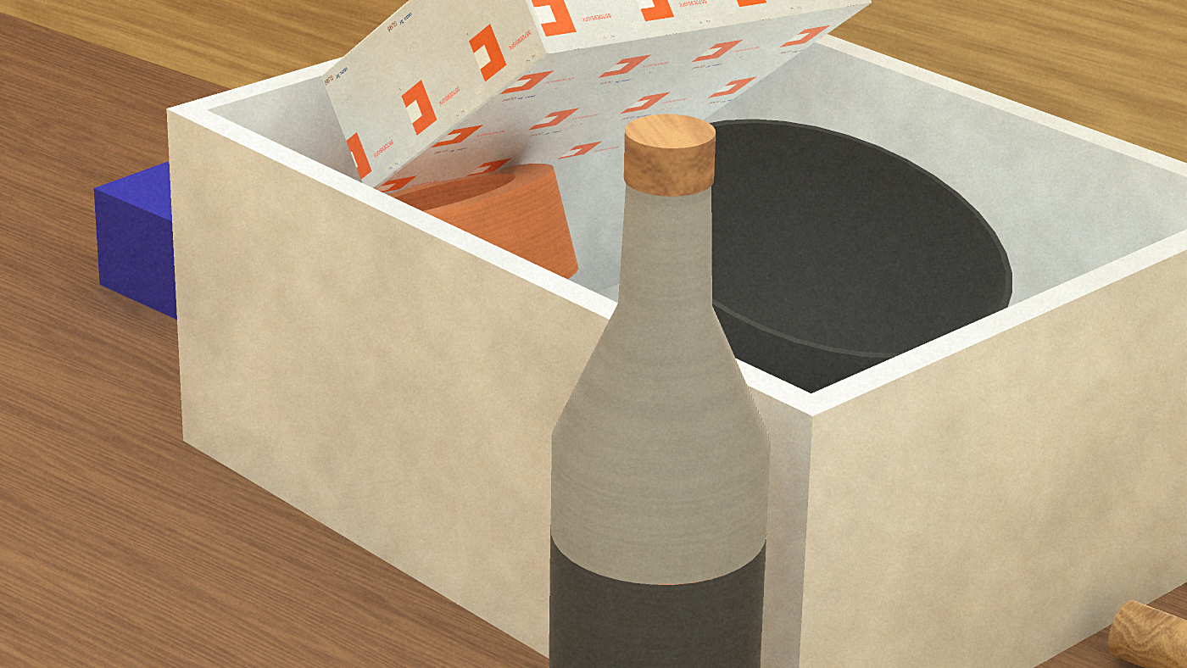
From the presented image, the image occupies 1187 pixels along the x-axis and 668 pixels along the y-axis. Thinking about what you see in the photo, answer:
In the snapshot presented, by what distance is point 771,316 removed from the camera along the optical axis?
4.099ft

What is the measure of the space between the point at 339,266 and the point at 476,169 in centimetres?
12.5

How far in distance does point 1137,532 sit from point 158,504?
44.2cm

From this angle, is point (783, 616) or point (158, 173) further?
point (158, 173)

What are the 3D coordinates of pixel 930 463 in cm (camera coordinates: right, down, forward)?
(13.0, 5.0, 114.2)

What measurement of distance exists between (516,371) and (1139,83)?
44.1 centimetres

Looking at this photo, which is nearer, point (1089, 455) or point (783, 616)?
point (783, 616)

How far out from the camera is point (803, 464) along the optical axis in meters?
1.091

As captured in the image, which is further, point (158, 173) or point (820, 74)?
point (158, 173)

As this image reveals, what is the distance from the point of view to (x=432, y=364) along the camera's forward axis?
1.246 metres

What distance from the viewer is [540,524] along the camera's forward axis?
48.12 inches

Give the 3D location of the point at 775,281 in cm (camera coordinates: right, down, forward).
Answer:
(7.8, -2.2, 126.9)

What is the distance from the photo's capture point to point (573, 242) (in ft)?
5.052

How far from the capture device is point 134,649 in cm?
124.6

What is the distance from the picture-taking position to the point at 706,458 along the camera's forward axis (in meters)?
0.996

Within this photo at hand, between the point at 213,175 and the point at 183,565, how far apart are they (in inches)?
6.88

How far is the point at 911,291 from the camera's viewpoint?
1263 mm
